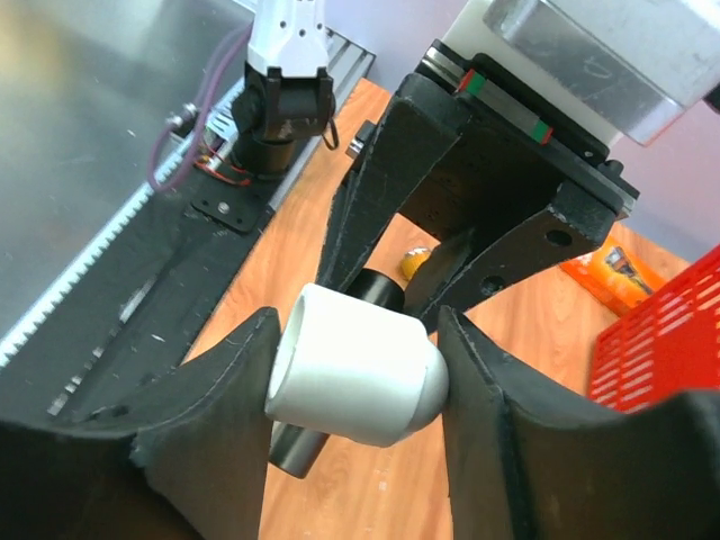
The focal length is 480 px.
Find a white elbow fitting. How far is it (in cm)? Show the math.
Position in the image: (358, 362)
Edges: (340, 436), (383, 309)
Size in the image = √((383 − 340)² + (436 − 309)²) = 134 px
Actual size ≈ 3.3 cm
Distance from the camera = focal length × actual size / size in the image = 480 × 3.3 / 134 = 11.8 cm
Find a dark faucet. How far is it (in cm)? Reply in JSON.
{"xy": [297, 449], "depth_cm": 15.5}
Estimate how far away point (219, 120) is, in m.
0.579
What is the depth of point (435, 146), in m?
0.136
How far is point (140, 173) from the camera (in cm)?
50.4
